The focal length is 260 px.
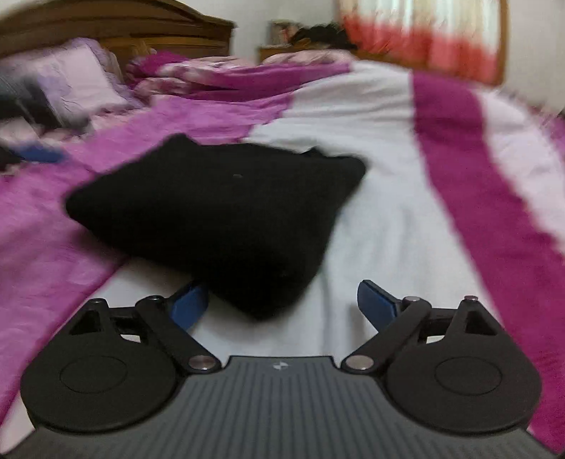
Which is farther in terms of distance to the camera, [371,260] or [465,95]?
[465,95]

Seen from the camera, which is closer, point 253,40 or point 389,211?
point 389,211

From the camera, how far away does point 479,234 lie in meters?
0.217

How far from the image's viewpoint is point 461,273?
0.559 feet

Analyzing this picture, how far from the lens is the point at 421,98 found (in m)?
0.465

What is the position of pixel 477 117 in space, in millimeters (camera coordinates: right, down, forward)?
(424, -238, 426)

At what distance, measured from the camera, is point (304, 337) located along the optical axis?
130mm

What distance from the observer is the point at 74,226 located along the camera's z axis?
7.72 inches

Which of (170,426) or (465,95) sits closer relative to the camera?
(170,426)

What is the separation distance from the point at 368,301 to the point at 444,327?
43 mm

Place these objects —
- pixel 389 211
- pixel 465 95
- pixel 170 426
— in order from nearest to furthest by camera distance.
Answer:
pixel 170 426
pixel 389 211
pixel 465 95

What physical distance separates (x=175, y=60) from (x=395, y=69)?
32.71 inches

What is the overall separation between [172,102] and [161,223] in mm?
622

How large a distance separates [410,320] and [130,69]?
4.285 feet

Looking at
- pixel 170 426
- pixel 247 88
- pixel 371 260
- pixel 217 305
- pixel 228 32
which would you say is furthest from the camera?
pixel 228 32

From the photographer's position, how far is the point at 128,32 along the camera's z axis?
0.877 m

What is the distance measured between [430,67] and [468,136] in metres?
2.035

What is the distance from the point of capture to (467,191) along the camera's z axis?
0.297 metres

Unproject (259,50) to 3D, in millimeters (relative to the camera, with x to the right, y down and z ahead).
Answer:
(-213, -1654, 2061)

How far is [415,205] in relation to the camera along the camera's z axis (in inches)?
10.11

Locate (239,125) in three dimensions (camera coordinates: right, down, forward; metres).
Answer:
(-0.077, -0.185, 0.450)

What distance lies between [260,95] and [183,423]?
0.768m

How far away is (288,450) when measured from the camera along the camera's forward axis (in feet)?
0.114
